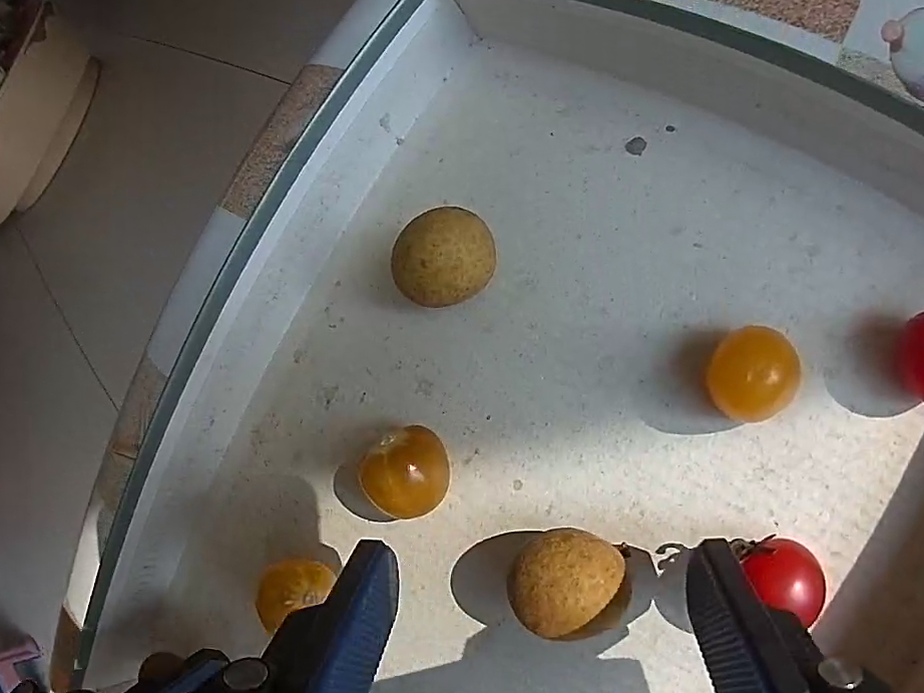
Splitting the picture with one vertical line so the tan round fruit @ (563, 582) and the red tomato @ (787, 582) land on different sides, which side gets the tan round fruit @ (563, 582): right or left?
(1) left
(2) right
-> 1
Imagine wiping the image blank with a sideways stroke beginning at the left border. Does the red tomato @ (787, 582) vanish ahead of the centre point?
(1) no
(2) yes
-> 1
